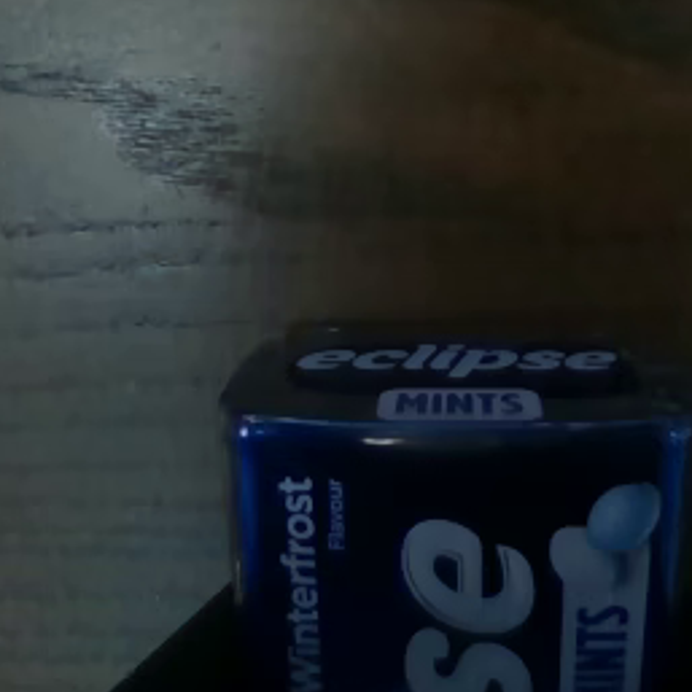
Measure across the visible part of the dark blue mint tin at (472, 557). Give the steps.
True size ≈ 3.5 cm
Edge pixels: (238, 557), (677, 557)
Apparent size = 677 - 238 = 439 px
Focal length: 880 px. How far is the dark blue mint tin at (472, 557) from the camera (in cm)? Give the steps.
Distance from the camera = focal length * true size / apparent size = 880 * 3.5 / 439 = 7.0 cm
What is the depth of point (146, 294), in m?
0.090
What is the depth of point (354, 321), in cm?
9.1
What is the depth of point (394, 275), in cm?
9.0
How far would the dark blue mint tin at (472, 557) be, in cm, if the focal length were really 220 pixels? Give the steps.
Distance from the camera = focal length * true size / apparent size = 220 * 3.5 / 439 = 1.8 cm
